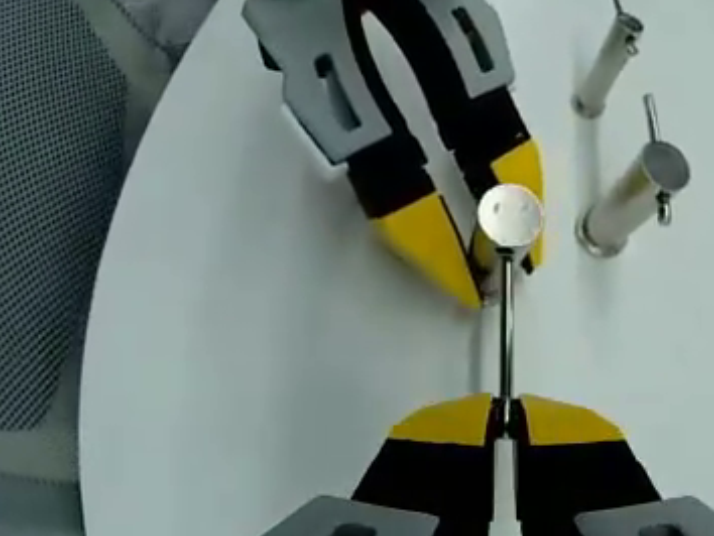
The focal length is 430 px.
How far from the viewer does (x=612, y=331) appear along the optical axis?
0.511 feet

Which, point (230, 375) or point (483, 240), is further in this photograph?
point (230, 375)

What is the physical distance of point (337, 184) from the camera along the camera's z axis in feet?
0.639

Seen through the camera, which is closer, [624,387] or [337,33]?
[337,33]

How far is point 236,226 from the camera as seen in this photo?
19.7 centimetres

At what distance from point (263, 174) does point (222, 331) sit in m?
0.076

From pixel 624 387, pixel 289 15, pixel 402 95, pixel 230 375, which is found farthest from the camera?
pixel 402 95

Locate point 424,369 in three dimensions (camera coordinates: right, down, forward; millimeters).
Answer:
(25, 41, 166)

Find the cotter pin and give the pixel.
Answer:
(503, 341)

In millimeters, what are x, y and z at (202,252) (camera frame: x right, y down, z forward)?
(-75, -5, 196)

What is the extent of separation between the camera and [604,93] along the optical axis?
0.168 m

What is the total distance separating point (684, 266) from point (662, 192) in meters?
0.079

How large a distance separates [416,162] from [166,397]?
153mm

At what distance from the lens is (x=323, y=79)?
125 millimetres

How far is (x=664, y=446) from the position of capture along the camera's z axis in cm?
13.7

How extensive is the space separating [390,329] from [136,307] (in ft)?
0.418

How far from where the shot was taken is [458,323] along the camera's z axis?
0.553 feet

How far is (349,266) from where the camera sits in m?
0.183
